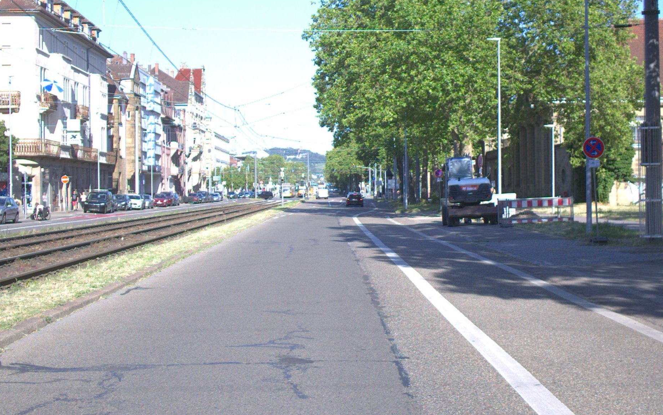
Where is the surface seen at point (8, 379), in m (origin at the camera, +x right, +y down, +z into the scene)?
(-2.57, 1.36, 9.78)

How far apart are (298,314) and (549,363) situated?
4683 millimetres

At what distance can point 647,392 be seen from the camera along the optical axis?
953 cm

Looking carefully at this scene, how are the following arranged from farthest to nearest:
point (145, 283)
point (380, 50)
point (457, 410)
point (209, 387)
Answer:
point (380, 50)
point (145, 283)
point (209, 387)
point (457, 410)

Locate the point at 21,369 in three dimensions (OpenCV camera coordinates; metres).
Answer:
(-2.59, 1.34, 10.23)

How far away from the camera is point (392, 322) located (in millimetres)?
14368

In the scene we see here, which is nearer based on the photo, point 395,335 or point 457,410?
point 457,410

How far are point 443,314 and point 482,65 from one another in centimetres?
4900

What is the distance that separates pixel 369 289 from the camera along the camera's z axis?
61.7 feet

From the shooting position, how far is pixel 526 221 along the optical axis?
47.4m

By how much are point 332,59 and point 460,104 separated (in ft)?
28.7

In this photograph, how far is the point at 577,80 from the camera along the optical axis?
63.0 m

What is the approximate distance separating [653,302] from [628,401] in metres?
8.39

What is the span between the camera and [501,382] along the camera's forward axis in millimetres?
9847

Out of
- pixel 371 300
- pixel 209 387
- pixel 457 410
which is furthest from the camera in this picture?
pixel 371 300

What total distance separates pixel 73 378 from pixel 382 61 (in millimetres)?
52202

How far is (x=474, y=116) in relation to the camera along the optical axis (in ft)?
208

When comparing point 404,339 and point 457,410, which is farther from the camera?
point 404,339

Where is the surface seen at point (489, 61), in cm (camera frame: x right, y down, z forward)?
(782, -716, 6069)

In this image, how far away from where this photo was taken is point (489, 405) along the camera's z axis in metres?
8.75

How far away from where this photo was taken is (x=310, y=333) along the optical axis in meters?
13.0

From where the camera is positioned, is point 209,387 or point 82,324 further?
point 82,324

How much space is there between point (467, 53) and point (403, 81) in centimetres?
534
